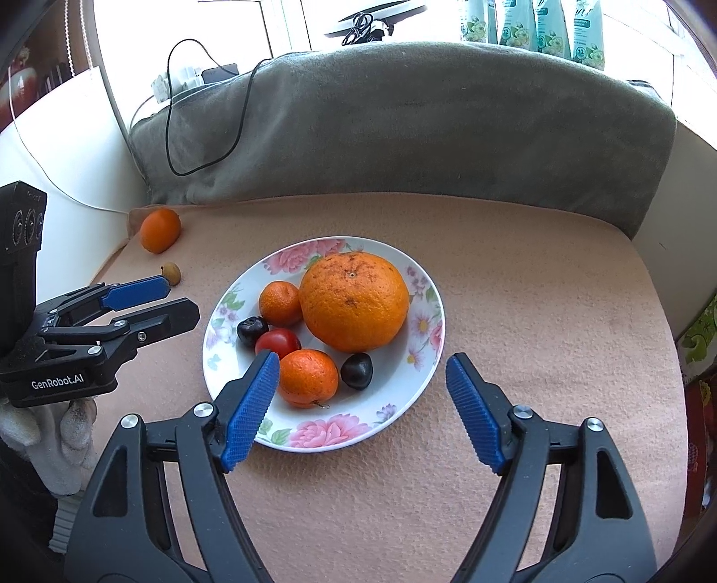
(1) Please compute the straight-line distance between the surface at (221, 412) and the surface at (250, 487). Measure in millimeters. Digits only.
Solution: 117
(2) Find the depth of the surface at (317, 55). Measure in millimeters. Digits only.
Solution: 210
(3) Can you estimate how far the surface at (573, 145) is from the surface at (460, 143) (millimeters)? Digits only.
Solution: 125
(4) Is the surface at (250, 487) less than 79 mm from the camera? Write 1 for yes and 0 for no.
Solution: 0
(5) Determine whether the surface at (426, 343) or the surface at (460, 143) is closer to the camera.
Solution: surface at (426, 343)
(6) Compare the depth of the surface at (214, 179) and the surface at (221, 412). Which is farther?
Solution: surface at (214, 179)
